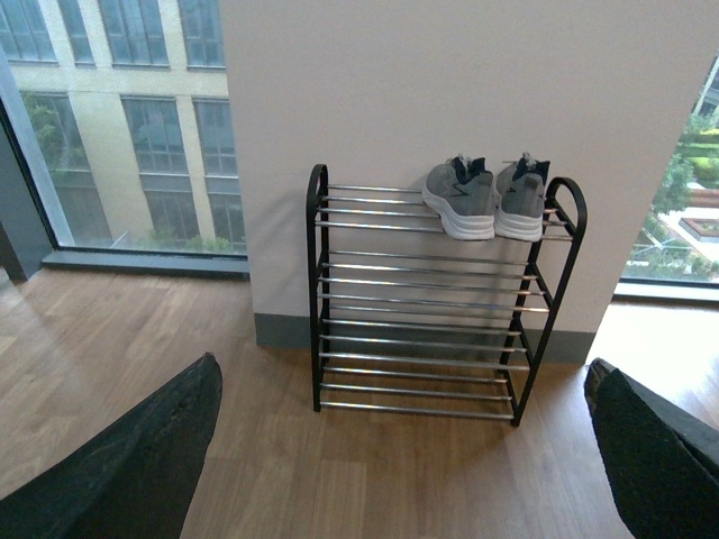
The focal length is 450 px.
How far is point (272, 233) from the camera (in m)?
1.001
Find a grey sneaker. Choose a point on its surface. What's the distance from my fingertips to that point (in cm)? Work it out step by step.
Where the fingertips would meet: at (398, 369), depth ≈ 10.2 cm
Grey sneaker: at (461, 190), depth ≈ 73.5 cm
Ahead = object depth - fingertip depth = 73.5 - 10.2 = 63.3 cm
Right of the fingertips ≈ 15.9 cm
Down from the fingertips ≈ -16.1 cm
Straight-line distance = √(ahead² + right² + down²) = √(63.3² + 15.9² + (-16.1)²) = 67.2 cm
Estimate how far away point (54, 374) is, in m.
1.140
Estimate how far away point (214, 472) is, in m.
0.901
